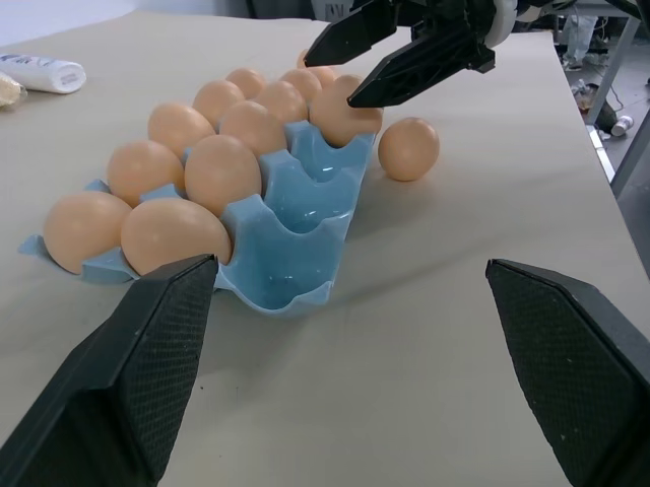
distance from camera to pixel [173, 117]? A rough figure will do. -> Pixel [173, 117] sits about 0.21 m away.
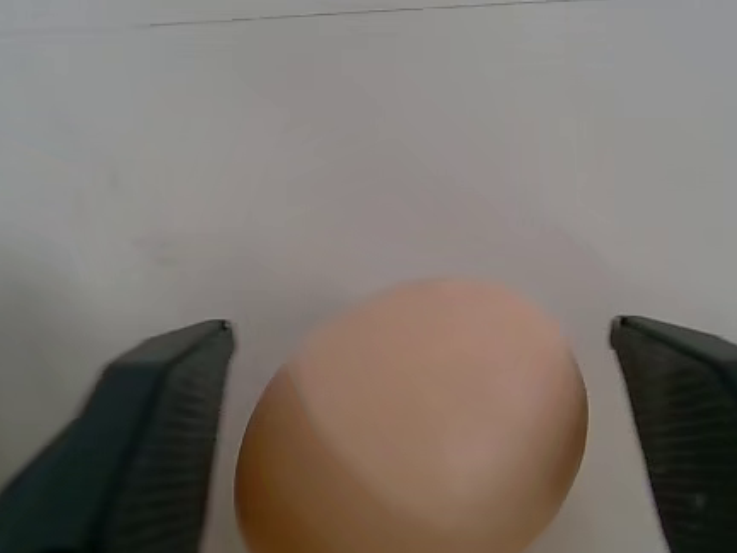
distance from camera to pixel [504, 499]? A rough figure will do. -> Pixel [504, 499] sits about 0.08 m away.
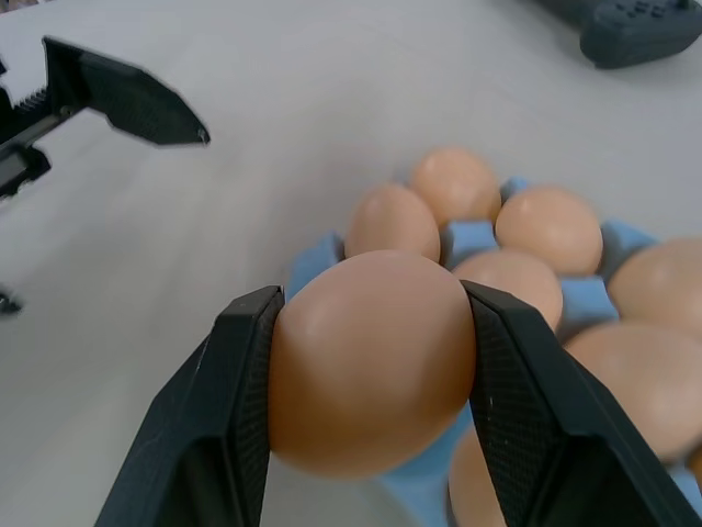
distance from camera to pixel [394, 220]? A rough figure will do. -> Pixel [394, 220] sits about 0.18 m away.
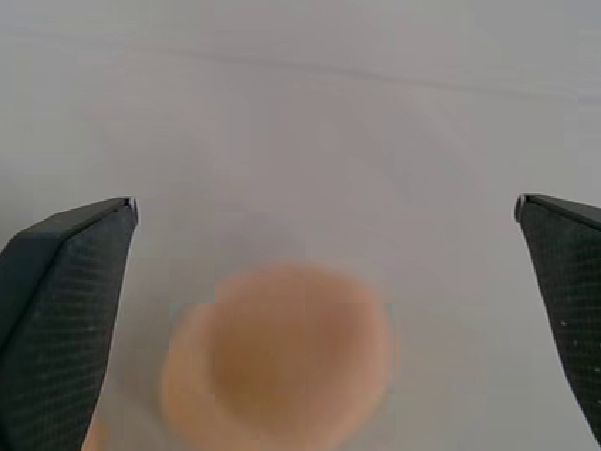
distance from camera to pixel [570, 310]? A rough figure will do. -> Pixel [570, 310] sits about 0.09 m away.
